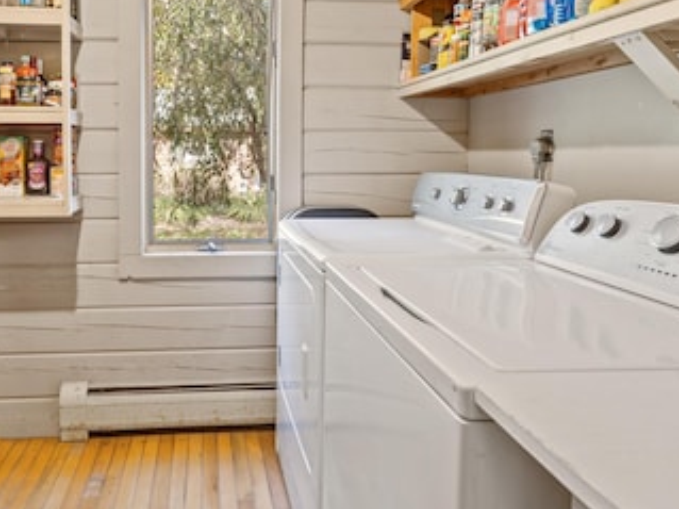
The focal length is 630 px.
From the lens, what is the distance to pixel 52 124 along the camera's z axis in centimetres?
215

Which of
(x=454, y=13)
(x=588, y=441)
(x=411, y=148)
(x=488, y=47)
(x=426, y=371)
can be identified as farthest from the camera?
(x=411, y=148)

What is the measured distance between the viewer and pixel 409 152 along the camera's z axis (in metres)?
2.66

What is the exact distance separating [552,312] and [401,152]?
1.65 meters

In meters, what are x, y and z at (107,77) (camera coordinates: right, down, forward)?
(-0.92, -0.70, 2.31)

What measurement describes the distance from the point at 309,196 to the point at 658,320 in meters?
1.68

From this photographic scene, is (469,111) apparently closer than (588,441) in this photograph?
No

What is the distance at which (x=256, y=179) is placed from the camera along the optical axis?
266 centimetres

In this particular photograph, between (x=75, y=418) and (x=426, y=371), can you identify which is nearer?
(x=426, y=371)

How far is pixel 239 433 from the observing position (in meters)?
2.64

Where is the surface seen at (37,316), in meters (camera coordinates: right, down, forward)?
(-1.23, 0.25, 2.43)

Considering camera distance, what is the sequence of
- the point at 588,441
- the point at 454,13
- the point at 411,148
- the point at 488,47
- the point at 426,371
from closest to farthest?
the point at 588,441 < the point at 426,371 < the point at 488,47 < the point at 454,13 < the point at 411,148

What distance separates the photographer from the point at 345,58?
253 centimetres

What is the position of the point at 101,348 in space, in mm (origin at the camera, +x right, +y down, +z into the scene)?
(-977, 378, 2496)

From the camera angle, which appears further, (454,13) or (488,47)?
(454,13)

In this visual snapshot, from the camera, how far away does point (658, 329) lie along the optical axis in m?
1.01

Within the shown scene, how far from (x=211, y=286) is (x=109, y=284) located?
415 mm

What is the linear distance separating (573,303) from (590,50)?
0.59m

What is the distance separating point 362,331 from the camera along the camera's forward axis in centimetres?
118

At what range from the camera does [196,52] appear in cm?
251

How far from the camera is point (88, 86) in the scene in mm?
2302

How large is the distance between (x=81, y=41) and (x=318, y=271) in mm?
1467

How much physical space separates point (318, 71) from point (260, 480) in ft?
5.13
